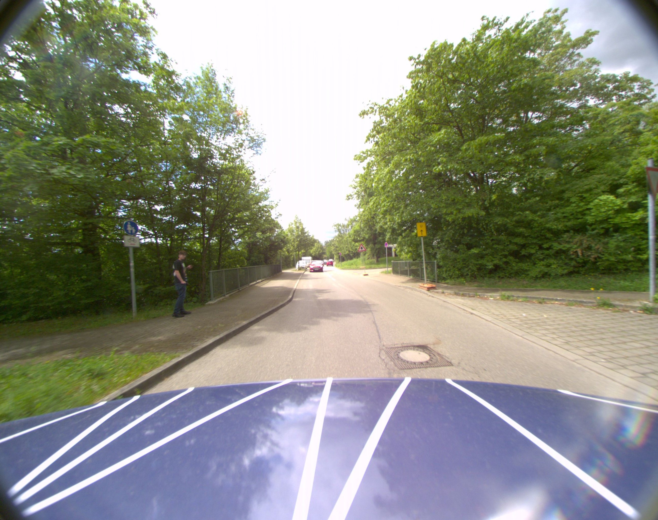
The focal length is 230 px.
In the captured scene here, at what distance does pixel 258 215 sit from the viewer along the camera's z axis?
11391 millimetres

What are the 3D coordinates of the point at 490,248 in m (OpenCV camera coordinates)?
(6.86, -0.61, 9.92)

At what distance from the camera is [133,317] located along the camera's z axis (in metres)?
7.50

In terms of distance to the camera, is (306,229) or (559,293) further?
(306,229)

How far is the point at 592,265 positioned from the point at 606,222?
4.90 feet

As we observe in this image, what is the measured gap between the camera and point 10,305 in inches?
262

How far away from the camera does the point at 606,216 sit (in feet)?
24.7

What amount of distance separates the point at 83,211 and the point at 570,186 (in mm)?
16817

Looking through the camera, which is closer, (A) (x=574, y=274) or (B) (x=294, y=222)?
(A) (x=574, y=274)

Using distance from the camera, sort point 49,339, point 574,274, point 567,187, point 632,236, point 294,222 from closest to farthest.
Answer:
point 49,339 < point 632,236 < point 574,274 < point 567,187 < point 294,222

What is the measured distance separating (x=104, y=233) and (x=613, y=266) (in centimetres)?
1828

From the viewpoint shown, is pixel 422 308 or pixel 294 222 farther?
pixel 294 222

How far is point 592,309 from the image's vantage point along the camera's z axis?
5734 mm

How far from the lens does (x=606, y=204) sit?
7607mm

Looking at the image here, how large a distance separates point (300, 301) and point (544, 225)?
9.60 meters

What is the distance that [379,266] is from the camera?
34813 millimetres

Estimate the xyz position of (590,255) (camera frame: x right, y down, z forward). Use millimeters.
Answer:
(8648, -247, 7667)

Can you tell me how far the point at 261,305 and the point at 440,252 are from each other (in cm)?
873

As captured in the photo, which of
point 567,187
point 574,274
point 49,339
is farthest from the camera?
point 567,187

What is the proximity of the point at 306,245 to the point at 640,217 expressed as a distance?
104 feet

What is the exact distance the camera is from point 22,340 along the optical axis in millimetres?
5772

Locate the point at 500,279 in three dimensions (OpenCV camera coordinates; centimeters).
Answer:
(737, 75, 998)

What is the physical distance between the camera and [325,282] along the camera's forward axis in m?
17.2
